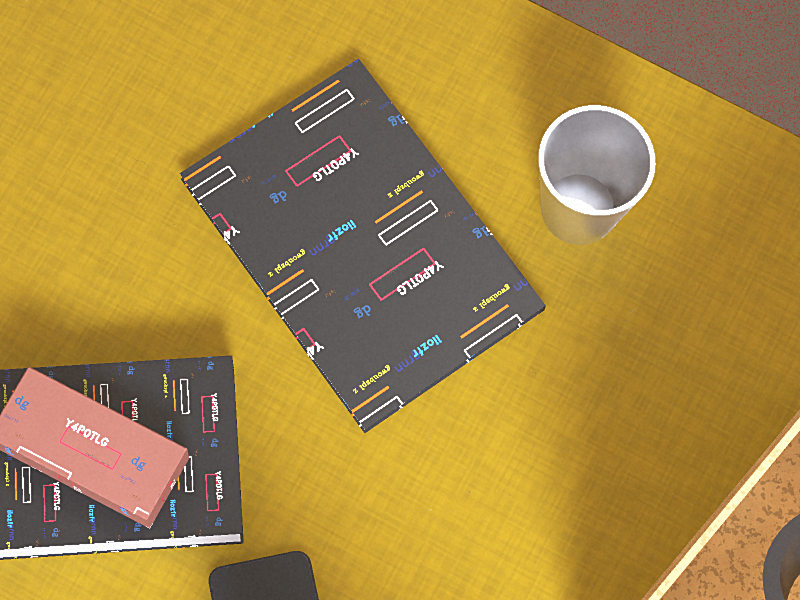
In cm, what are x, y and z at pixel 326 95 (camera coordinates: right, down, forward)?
(-5.1, -14.3, 151.9)

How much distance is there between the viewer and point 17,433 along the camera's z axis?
1385 mm

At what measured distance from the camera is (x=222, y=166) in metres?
1.50

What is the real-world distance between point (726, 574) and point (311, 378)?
12.06 inches

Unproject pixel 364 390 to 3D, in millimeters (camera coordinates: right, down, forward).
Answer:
(-24, 61, 1459)

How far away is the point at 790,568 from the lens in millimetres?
1269

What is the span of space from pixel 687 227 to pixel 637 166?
0.275 ft

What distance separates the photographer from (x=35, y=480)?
1.41 m

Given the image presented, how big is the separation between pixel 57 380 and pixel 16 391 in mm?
40

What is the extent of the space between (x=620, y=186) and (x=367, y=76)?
194mm

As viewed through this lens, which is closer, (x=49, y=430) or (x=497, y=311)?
(x=49, y=430)

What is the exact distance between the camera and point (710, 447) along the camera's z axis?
4.824 ft

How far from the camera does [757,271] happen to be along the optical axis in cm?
150.8

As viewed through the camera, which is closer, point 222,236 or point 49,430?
point 49,430

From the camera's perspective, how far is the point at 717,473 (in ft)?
4.81

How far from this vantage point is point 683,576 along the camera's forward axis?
144.1 centimetres
